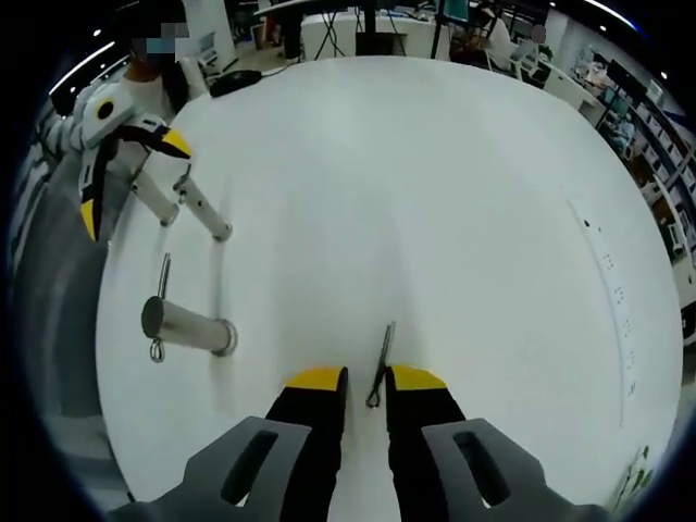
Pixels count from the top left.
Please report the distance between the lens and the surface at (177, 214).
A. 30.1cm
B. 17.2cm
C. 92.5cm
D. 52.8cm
B. 17.2cm
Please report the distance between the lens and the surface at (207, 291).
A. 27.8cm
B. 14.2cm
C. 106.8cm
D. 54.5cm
B. 14.2cm
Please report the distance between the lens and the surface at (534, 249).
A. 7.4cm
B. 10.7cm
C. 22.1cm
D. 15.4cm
D. 15.4cm
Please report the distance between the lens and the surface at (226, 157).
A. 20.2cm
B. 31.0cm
A. 20.2cm
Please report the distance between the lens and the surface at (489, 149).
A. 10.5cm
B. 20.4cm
B. 20.4cm
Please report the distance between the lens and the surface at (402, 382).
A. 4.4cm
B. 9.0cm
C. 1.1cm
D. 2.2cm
B. 9.0cm
